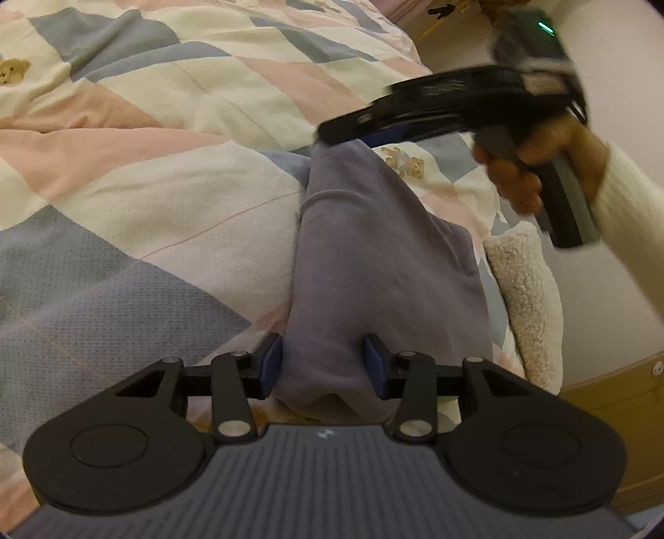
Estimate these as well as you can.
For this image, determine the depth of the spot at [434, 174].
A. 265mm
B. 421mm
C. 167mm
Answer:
B
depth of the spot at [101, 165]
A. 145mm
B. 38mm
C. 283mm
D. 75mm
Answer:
A
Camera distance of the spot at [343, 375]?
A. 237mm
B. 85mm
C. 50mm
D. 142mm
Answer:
D
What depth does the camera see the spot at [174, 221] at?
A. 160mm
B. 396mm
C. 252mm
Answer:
A
